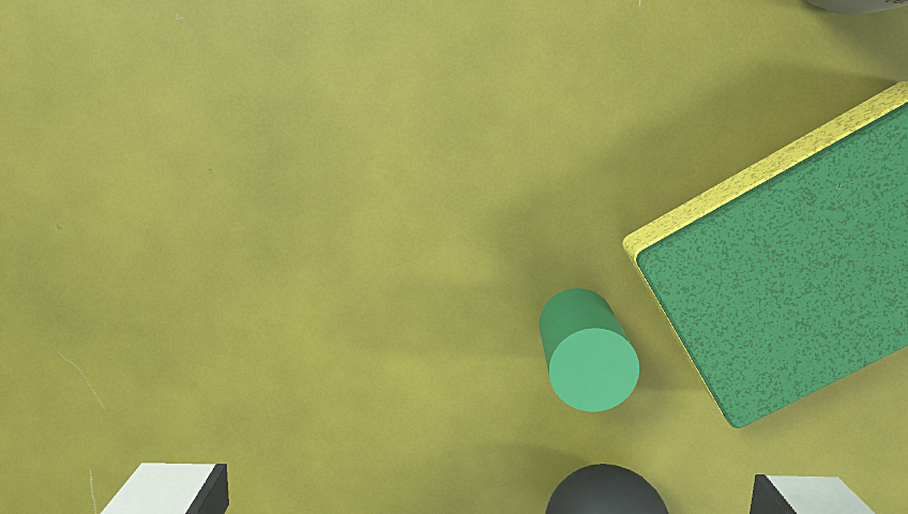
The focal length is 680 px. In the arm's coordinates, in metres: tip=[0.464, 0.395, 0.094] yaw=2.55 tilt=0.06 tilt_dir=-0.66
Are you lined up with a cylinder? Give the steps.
Cylinder: at (587, 351)
Where the gripper would land: (490, 309)
Gap right in the image ≈ 0.028 m
Gap up in the image ≈ 0.002 m
Image right, in the arm's axes = (cos(yaw), sin(yaw)) = (cos(2.55), sin(2.55)) = (-0.830, 0.558)
Image up, in the arm's axes = (-sin(yaw), cos(yaw)) = (-0.558, -0.830)
Move = gap right × image right + gap up × image up = 0.028 × (-0.830, 0.558) + 0.002 × (-0.558, -0.830) = (-0.024, 0.014) m
Goal = tip + move = (0.464, 0.395) + (-0.024, 0.014) = (0.440, 0.409) m
Distance to move = √((-0.024)² + 0.014²) = 0.028 m
Lined up (within 0.02 m)? 0.028 ≥ 0.02, so no
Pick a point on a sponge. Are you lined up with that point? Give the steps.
Sponge: at (790, 263)
Where the gripper would land: (490, 309)
Gap right in the image ≈ 0.087 m
Gap up in the image ≈ 0.027 m
Image right, in the arm's axes = (cos(yaw), sin(yaw)) = (cos(2.55), sin(2.55)) = (-0.830, 0.558)
Image up, in the arm's axes = (-sin(yaw), cos(yaw)) = (-0.558, -0.830)
Move = gap right × image right + gap up × image up = 0.087 × (-0.830, 0.558) + 0.027 × (-0.558, -0.830) = (-0.087, 0.026) m
Goal = tip + move = (0.464, 0.395) + (-0.087, 0.026) = (0.377, 0.421) m
Distance to move = √((-0.087)² + 0.026²) = 0.091 m
Lined up (within 0.02 m)? 0.091 ≥ 0.02, so no
